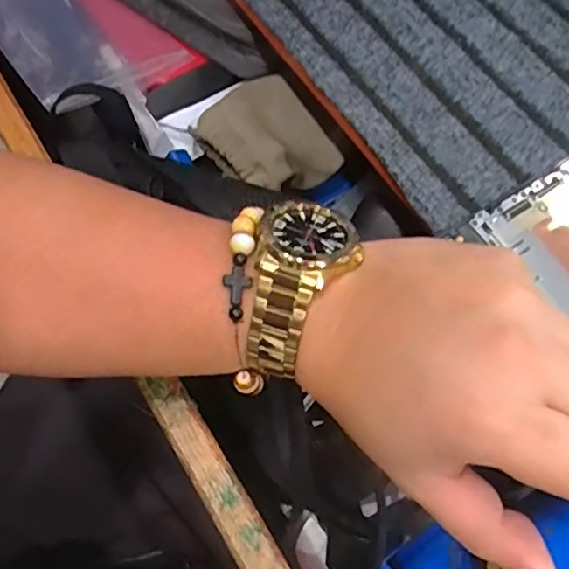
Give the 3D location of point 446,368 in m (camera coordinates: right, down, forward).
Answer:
(0.053, 0.027, 0.193)

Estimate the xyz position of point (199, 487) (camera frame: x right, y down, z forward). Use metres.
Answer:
(-0.037, 0.089, 0.261)

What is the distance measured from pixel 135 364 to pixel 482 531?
0.150m

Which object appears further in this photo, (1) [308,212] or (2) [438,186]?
(2) [438,186]

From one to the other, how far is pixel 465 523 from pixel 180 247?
152 millimetres

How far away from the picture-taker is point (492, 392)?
18.5 centimetres

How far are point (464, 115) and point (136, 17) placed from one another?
0.313m

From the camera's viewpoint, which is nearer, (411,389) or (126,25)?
(411,389)

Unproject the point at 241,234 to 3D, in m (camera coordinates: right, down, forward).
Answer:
(-0.017, -0.020, 0.237)

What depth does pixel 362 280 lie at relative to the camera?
0.229 meters

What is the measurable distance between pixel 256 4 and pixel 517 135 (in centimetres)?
18.6

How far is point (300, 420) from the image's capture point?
0.288 meters

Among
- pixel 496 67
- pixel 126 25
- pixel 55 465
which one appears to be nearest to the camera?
pixel 496 67

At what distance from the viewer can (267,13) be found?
1.249ft

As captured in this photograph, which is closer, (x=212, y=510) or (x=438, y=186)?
(x=212, y=510)

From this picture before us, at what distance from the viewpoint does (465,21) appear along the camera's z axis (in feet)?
1.236

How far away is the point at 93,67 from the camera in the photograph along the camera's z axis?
0.459 metres

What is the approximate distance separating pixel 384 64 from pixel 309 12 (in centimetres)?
6.3

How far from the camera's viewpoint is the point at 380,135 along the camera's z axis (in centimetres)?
33.8

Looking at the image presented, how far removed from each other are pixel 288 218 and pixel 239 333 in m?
0.053

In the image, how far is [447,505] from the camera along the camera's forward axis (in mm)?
222

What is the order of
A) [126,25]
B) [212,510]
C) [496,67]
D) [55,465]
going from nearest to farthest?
[212,510]
[496,67]
[55,465]
[126,25]

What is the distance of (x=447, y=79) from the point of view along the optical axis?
1.170ft
